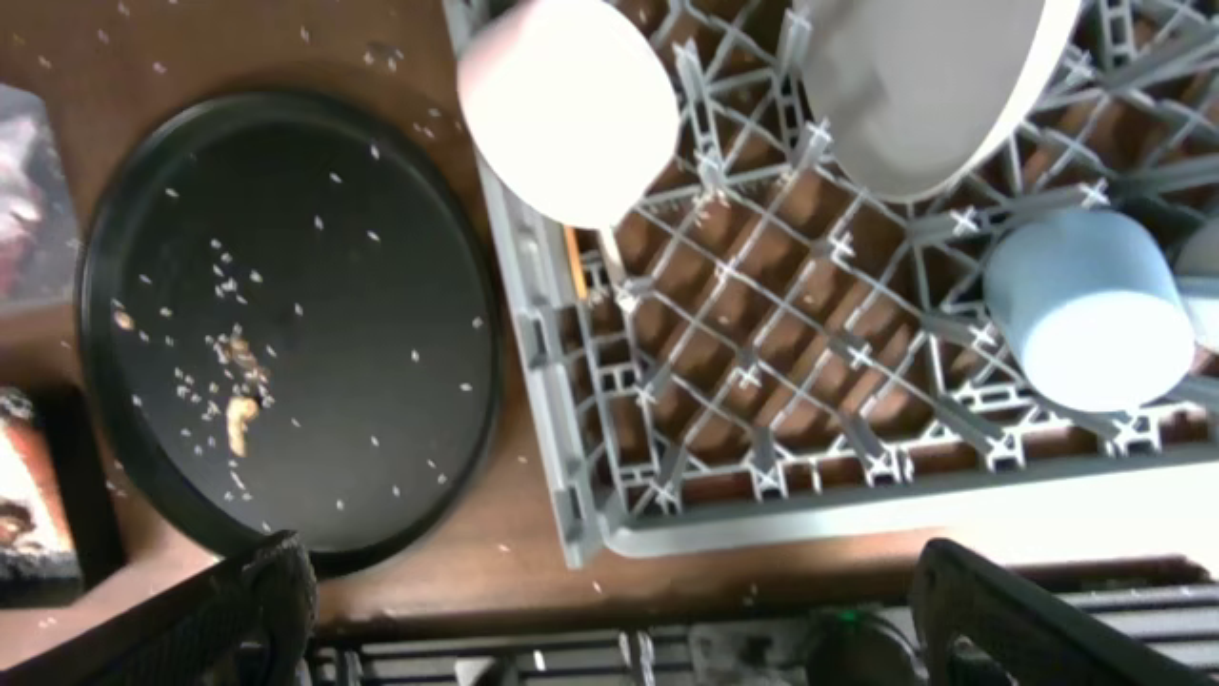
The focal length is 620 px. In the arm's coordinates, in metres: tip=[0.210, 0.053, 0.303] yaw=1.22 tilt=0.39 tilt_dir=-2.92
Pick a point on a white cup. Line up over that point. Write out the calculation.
White cup: pixel (1090, 317)
Going straight down, the gripper lands at: (711, 346)
Offset right in the picture ≈ 0.163 m
Offset up in the picture ≈ 0.029 m
Picture right, in the arm's axes = (cos(yaw), sin(yaw)) = (cos(1.22), sin(1.22)) = (0.344, 0.939)
Picture up, in the arm's axes = (-sin(yaw), cos(yaw)) = (-0.939, 0.344)
Move = offset right · picture right + offset up · picture up = 0.163 · (0.344, 0.939) + 0.029 · (-0.939, 0.344) = (0.029, 0.163) m
New position = tip + move = (0.210, 0.053) + (0.029, 0.163) = (0.239, 0.216) m
Length of the move = √(0.029² + 0.163²) = 0.166 m
Lined up before moving (within 0.02 m)? 0.166 ≥ 0.02, so no
